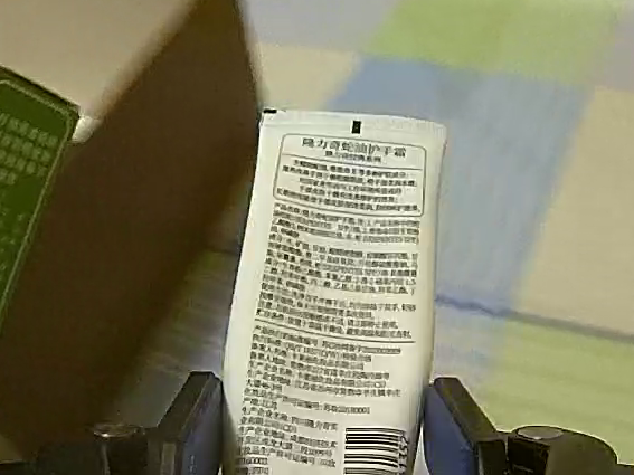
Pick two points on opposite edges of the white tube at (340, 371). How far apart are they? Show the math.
True size ≈ 3.6 cm
Edge pixels: (223, 362), (426, 378)
Size in the image = √((426 - 223)² + (378 - 362)²) = 204 px
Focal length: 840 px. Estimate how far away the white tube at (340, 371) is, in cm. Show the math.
Distance = focal length · true size / size in the image = 840 · 3.6 / 204 = 14.8 cm
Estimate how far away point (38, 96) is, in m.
0.17
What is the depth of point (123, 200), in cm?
33.9
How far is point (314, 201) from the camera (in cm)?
16.6
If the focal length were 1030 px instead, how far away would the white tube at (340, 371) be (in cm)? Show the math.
Distance = focal length · true size / size in the image = 1030 · 3.6 / 204 = 18.2 cm
